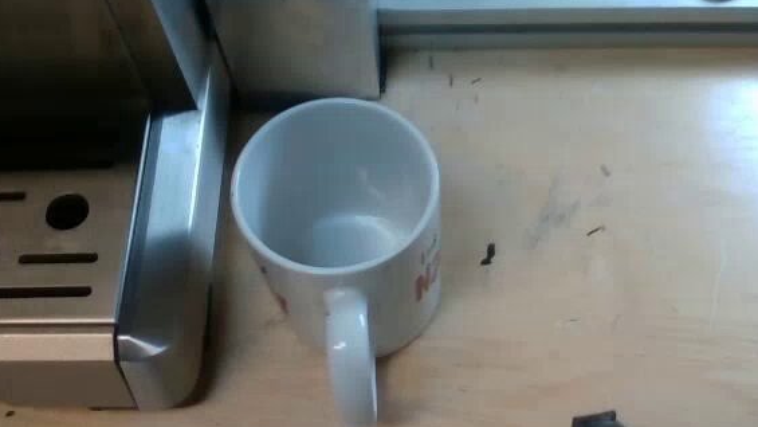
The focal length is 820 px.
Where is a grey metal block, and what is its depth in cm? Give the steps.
Position in the image: (298, 31)
Edges: (219, 37), (376, 32)
Size in the image = sqrt((376 - 219)**2 + (37 - 32)**2) = 157 px
Physical size ~ 7.8 cm
Depth = focal length * physical size / size in the image = 820 * 7.8 / 157 = 40.7 cm
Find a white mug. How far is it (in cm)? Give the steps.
Position in the image: (337, 179)
Edges: (294, 108), (412, 338)
Size in the image = sqrt((412 - 294)**2 + (338 - 108)**2) = 259 px
Physical size ~ 11.8 cm
Depth = focal length * physical size / size in the image = 820 * 11.8 / 259 = 37.4 cm
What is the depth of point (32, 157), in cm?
37.6
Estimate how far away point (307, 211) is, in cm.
38.6
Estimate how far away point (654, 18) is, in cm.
44.4
